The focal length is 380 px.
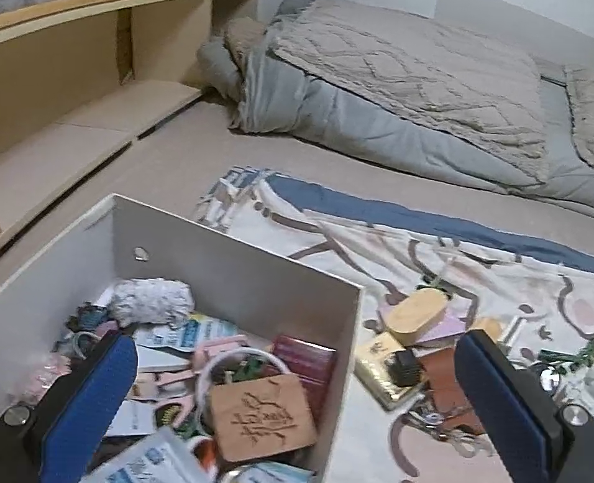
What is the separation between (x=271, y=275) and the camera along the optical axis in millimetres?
349

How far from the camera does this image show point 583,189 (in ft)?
2.377

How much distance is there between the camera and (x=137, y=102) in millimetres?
811

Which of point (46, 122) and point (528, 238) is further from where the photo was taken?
point (46, 122)

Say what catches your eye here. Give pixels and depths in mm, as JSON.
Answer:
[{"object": "engraved wooden tag", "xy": [262, 418], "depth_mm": 271}, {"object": "white box", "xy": [234, 272], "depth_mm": 359}, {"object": "fuzzy white ball", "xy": [153, 300], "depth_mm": 338}]

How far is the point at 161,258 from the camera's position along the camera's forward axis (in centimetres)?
37.6

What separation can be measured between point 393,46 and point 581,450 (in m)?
0.897

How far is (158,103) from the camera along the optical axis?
808 millimetres

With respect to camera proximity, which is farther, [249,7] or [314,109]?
[249,7]

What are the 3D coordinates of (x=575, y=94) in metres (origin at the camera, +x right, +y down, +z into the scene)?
(0.802, -0.409, 0.821)

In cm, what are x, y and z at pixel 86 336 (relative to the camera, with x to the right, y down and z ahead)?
(-19.3, 8.9, 30.6)

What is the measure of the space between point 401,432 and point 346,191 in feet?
1.456

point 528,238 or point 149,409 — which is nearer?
point 149,409

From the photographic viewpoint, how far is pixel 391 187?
71.6 centimetres

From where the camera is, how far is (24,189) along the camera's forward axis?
49.7cm

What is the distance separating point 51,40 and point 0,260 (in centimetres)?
52.2

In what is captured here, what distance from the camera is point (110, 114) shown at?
74.6 cm

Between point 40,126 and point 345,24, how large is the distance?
74.3 centimetres
